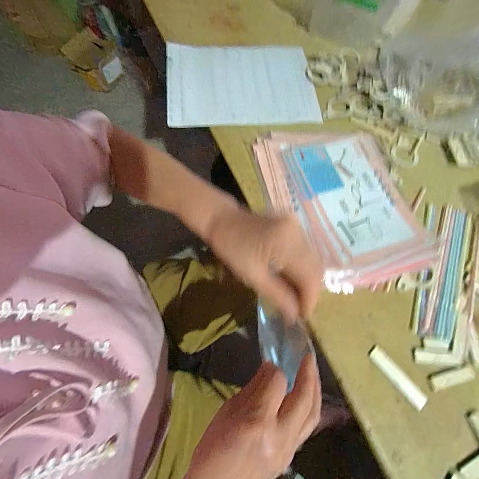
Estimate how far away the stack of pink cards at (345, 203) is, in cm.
36.0
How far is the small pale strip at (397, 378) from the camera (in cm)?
28.9
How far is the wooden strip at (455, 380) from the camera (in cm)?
29.0
